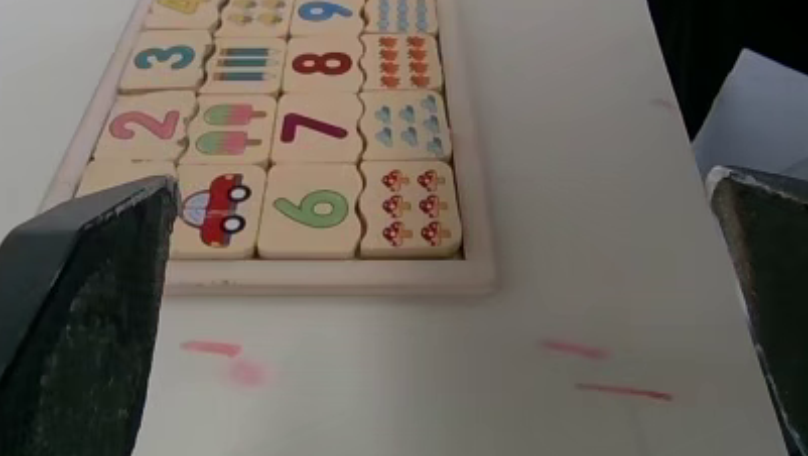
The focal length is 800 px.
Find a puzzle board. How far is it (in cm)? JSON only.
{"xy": [289, 81], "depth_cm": 28.0}
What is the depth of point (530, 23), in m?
0.321
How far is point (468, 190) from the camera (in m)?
0.241
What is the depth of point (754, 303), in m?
0.093
